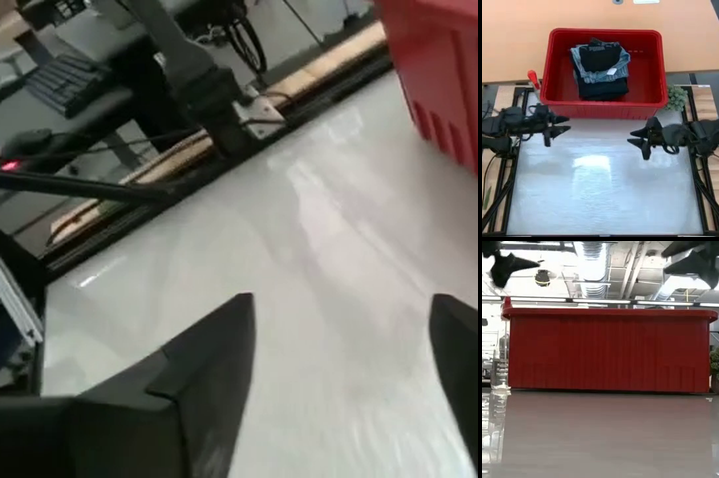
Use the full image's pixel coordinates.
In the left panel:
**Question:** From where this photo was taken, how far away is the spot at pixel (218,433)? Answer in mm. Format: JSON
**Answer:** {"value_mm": 77}

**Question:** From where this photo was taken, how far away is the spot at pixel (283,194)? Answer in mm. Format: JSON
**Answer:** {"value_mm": 626}

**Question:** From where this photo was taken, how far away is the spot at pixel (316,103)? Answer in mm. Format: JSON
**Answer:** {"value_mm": 705}

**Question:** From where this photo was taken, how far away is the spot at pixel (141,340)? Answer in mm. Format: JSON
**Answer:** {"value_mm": 564}

